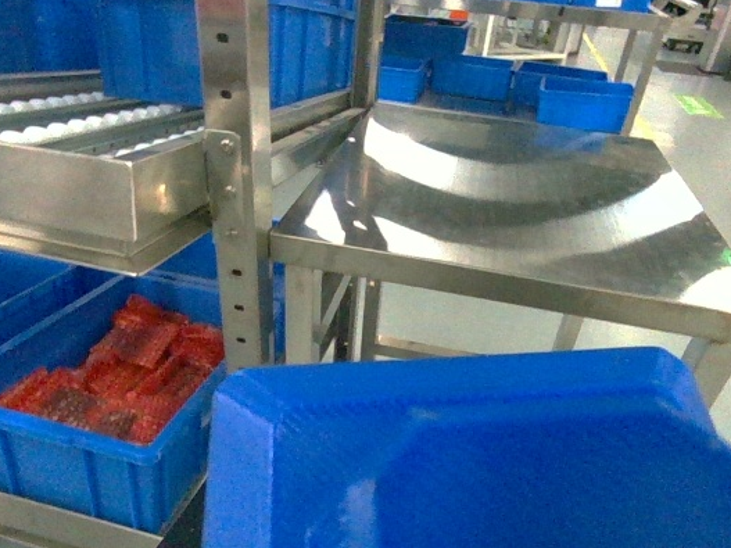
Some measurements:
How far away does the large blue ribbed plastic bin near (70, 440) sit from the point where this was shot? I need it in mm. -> 699 mm
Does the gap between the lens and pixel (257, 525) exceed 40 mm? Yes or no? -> yes
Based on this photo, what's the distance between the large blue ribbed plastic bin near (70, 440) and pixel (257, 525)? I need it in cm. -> 73.9 cm
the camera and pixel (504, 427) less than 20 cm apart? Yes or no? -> yes
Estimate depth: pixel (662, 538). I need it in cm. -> 7.5 cm
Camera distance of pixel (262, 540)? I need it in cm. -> 7.7 cm
